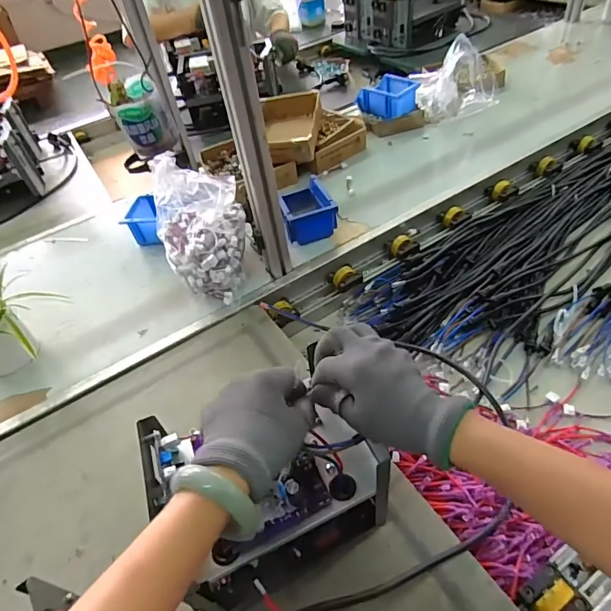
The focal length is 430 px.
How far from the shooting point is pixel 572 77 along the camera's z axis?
1280 millimetres

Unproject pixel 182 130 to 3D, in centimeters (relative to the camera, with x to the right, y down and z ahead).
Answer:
(-28.6, -40.7, 100.1)

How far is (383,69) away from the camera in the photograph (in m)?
1.629

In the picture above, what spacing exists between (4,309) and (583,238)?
110.0cm

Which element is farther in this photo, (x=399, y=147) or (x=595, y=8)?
(x=595, y=8)

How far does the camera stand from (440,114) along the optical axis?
114.1 centimetres

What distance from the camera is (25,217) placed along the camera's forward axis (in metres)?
1.124

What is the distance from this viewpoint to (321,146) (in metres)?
1.048

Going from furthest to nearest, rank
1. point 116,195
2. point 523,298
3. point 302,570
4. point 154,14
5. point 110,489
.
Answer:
point 154,14
point 116,195
point 523,298
point 110,489
point 302,570

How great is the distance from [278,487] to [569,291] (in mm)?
641

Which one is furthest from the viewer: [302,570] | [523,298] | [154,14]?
[154,14]

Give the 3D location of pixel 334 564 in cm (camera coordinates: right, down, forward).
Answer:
(3.4, 30.4, 50.6)

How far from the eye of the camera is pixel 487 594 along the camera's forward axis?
0.454 metres

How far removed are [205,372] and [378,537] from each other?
1.148ft

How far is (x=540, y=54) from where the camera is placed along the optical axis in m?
1.387

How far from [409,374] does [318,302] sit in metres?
0.476

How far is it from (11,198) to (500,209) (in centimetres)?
121.2

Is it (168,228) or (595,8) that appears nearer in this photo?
(168,228)

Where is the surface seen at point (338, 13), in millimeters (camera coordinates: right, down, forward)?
(149, -1308, 1924)

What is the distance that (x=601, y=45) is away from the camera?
1387 mm

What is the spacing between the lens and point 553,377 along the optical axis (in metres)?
0.691

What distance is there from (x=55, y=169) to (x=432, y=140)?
3.576 ft

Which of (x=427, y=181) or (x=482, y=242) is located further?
(x=427, y=181)
